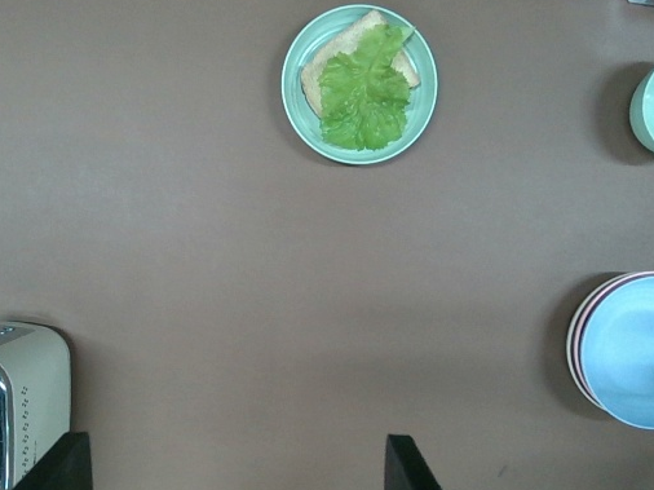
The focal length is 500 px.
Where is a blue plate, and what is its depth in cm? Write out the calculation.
Position in the image: (326, 25)
Opposite edges: (359, 4), (359, 163)
Apparent span = 163 - 4 = 159 px
Real span ≈ 19.7 cm
Distance from the camera = focal length × real span / apparent span = 500 × 19.7 / 159 = 61.9 cm
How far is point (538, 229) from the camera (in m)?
0.67
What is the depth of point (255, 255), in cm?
66.4
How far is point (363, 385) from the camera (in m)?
0.68
